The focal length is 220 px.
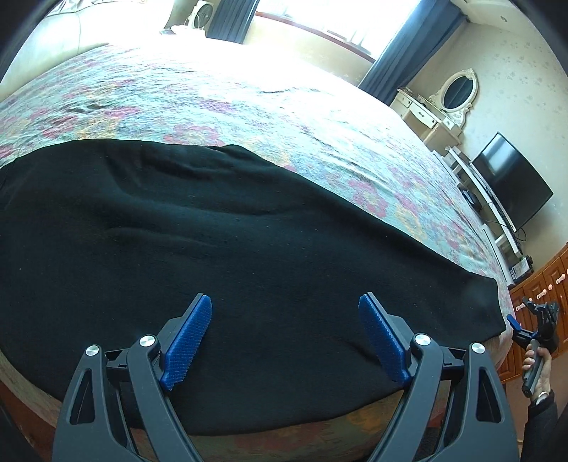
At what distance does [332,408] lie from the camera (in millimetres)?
105

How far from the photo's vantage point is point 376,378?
0.128 meters

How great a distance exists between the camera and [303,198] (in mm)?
205

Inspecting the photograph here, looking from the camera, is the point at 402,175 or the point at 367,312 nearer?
the point at 367,312

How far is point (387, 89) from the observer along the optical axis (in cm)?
226.8

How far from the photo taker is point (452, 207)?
0.517m

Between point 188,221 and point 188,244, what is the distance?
0.060ft

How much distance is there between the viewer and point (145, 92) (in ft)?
0.883

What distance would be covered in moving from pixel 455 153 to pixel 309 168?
7.310 feet

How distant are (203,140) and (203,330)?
22.1 cm

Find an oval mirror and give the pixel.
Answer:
(458, 92)

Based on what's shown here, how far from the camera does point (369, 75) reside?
2174mm

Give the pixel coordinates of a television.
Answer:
(511, 181)

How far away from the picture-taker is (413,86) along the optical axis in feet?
7.038

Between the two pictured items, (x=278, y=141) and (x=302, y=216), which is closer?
(x=302, y=216)

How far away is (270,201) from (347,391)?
0.162 meters

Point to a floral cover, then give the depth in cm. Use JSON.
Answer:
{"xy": [249, 103], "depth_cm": 34.8}

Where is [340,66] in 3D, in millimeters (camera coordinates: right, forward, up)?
(776, 2247, 2339)

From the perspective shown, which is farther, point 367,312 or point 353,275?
point 353,275

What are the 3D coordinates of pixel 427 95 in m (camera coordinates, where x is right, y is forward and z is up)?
(2.014, 2.070, 1.983)
